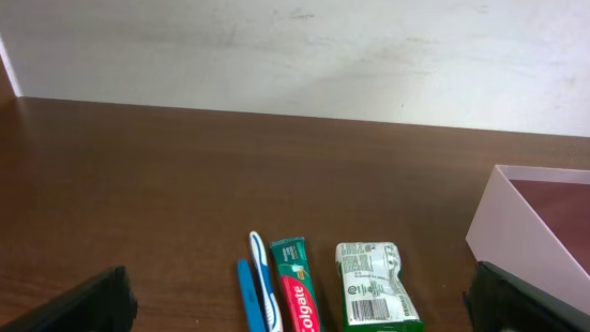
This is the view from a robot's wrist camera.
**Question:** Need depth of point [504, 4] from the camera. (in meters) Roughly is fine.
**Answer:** 0.51 m.

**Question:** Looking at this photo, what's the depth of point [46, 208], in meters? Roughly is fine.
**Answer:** Depth: 0.39 m.

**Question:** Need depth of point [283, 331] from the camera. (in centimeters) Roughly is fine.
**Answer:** Its depth is about 27 cm.

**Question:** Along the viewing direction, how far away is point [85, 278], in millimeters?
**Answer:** About 306 mm from the camera.

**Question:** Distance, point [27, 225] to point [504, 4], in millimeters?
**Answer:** My estimate is 684 mm.

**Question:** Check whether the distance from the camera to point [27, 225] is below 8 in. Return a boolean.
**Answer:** false

